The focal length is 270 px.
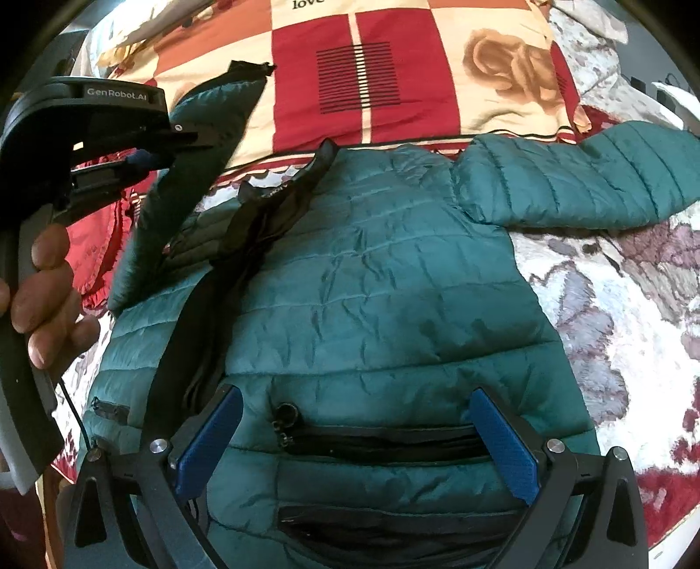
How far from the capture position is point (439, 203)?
0.20 metres

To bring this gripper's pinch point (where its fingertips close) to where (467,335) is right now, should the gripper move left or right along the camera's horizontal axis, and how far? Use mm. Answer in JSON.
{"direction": "right", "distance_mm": 57}

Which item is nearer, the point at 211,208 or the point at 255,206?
the point at 255,206

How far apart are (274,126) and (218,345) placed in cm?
34.9

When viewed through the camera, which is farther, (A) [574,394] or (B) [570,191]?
(B) [570,191]

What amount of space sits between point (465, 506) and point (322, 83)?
0.48 metres

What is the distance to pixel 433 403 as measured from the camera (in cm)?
11.2

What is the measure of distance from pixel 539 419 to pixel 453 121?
37.7 centimetres

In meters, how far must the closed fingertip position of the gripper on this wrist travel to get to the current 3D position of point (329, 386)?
0.01

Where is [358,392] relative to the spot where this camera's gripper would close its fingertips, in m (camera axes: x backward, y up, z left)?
(0.004, -0.003, -0.002)

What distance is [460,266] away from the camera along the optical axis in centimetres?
15.6

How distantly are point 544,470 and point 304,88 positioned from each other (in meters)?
0.48

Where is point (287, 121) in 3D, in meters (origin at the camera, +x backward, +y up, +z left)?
(-0.328, 0.285, 0.099)

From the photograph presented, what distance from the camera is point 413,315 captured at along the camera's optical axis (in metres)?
0.14

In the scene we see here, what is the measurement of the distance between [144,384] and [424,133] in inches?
17.19

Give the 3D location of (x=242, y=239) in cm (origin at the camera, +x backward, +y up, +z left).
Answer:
(-26.6, 7.6, 11.8)

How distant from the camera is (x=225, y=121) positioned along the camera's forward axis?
0.13 metres

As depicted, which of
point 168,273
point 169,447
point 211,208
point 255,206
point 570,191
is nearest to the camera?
point 169,447

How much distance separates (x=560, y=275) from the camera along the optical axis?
0.16 meters

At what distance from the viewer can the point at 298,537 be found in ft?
0.30

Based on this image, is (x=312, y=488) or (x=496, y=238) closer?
(x=312, y=488)

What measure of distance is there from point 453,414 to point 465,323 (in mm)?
48

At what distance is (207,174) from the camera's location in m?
0.14

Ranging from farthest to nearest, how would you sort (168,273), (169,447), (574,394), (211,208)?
(211,208) → (168,273) → (574,394) → (169,447)

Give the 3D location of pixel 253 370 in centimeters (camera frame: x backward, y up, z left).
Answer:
(-14.8, -3.5, 5.8)

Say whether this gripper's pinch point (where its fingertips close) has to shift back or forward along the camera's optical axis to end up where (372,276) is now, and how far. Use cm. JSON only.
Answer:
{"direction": "forward", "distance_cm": 4.0}

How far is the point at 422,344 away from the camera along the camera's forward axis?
0.13 meters
